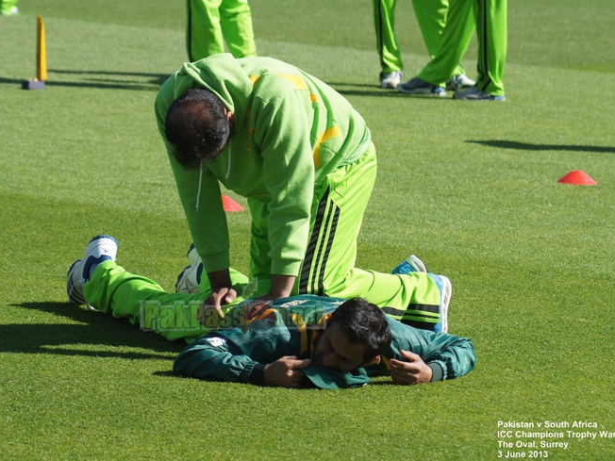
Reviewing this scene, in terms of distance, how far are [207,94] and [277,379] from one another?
1020 mm

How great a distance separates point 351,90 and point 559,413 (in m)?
15.4

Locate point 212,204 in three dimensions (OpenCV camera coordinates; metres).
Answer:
(-0.36, -0.10, 7.99)

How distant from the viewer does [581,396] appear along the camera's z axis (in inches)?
283

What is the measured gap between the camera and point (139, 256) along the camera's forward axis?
416 inches

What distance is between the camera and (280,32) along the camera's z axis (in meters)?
31.6

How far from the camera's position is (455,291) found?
31.9ft

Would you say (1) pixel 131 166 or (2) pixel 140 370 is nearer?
(2) pixel 140 370

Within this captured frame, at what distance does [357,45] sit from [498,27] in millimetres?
8755

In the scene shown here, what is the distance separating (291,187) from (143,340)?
1.34 meters

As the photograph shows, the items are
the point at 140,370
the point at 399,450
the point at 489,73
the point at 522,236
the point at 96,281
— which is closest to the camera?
the point at 399,450

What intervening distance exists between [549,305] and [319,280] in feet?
4.63

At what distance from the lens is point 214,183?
7956 millimetres

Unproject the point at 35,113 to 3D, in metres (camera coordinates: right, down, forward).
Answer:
(-2.38, -1.02, 18.33)

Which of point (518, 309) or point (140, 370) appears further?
point (518, 309)

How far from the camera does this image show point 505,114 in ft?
65.5

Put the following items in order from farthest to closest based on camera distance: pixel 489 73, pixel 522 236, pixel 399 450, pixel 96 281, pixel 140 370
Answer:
pixel 489 73 → pixel 522 236 → pixel 96 281 → pixel 140 370 → pixel 399 450

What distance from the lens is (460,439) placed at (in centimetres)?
640

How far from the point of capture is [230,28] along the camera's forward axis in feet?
65.4

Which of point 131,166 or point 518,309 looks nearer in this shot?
point 518,309

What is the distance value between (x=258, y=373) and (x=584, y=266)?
368cm

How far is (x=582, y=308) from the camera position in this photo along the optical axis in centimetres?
925

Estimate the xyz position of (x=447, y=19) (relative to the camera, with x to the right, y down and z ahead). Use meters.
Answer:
(1.48, -2.23, 22.04)
